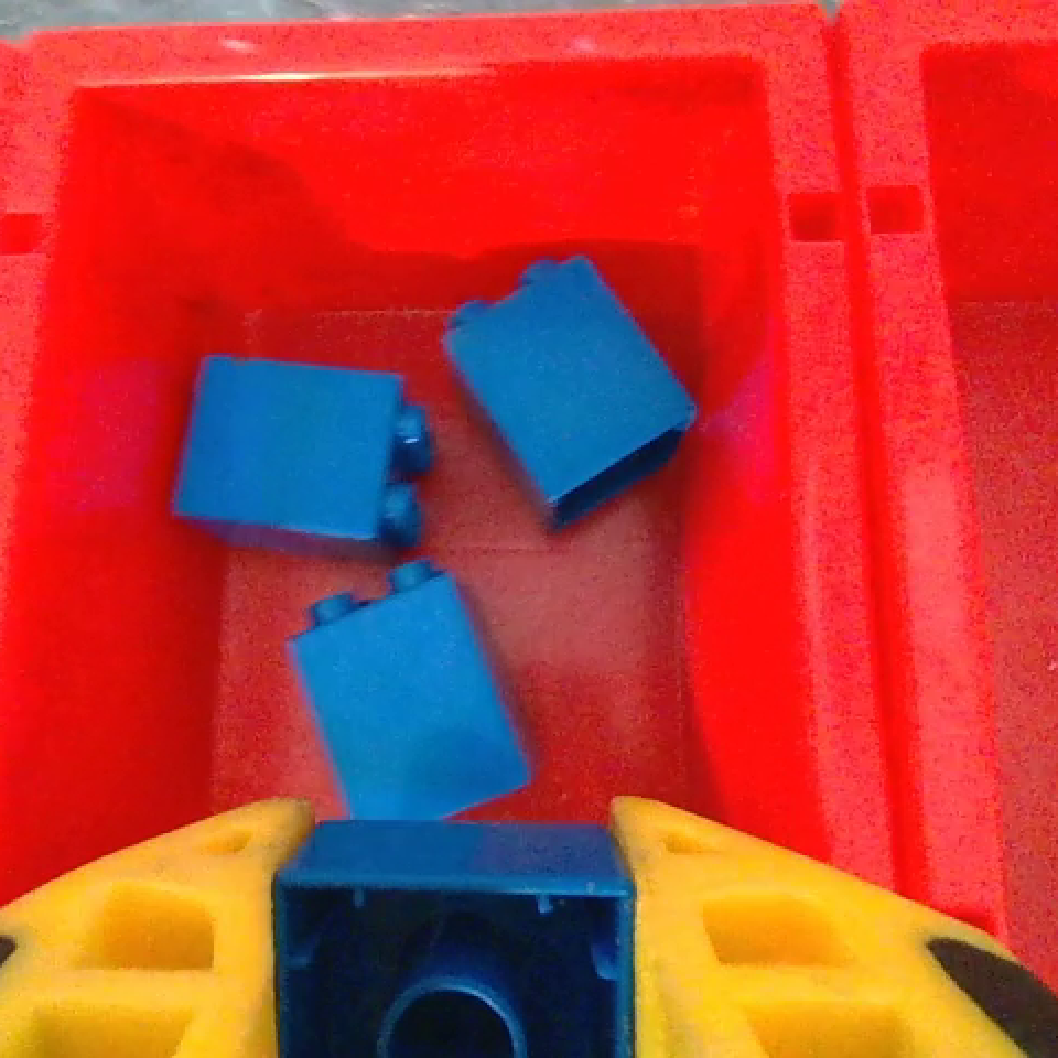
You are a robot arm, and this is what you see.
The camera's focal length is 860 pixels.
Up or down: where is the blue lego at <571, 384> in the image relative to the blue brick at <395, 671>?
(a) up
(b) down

a

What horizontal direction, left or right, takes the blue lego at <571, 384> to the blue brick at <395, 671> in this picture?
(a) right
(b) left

b

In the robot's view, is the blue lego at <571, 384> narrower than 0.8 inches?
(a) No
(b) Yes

a

